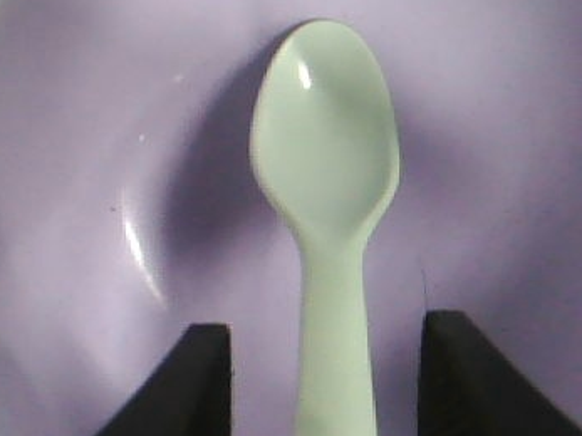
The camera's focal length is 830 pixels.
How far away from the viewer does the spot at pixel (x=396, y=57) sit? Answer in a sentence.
Relative to the camera, the spot at pixel (x=396, y=57) sits at a depth of 7 in.

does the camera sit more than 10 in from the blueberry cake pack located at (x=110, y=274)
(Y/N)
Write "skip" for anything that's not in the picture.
skip

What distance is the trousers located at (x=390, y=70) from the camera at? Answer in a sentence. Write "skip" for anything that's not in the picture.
skip

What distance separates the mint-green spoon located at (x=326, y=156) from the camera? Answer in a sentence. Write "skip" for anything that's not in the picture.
The camera's distance to the mint-green spoon located at (x=326, y=156) comes out to 7 in.

